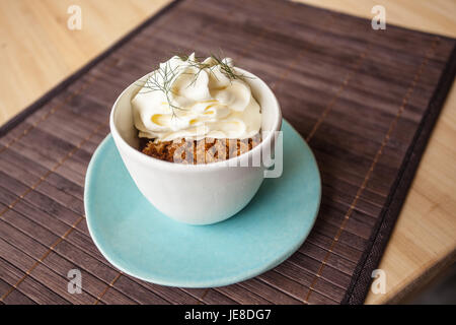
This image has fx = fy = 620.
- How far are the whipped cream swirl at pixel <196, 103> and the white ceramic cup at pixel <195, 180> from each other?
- Measured in 3D, the distance from the whipped cream swirl at pixel <196, 103> to the white ceramic cup at pixel <195, 180> is 0.05 meters.
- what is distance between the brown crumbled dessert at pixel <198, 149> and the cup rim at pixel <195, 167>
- The cup rim at pixel <195, 167> lies at a distance from the brown crumbled dessert at pixel <198, 149> of about 0.03 meters.
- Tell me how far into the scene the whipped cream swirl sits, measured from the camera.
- The distance from the camera to the whipped cream swirl is 0.37 meters.
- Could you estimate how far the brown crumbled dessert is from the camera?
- Relative to the camera, the brown crumbled dessert sits at a depth of 0.37 meters.
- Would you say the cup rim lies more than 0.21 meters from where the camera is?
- yes
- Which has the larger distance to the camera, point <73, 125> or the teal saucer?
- For point <73, 125> versus the teal saucer, the deeper object is point <73, 125>.
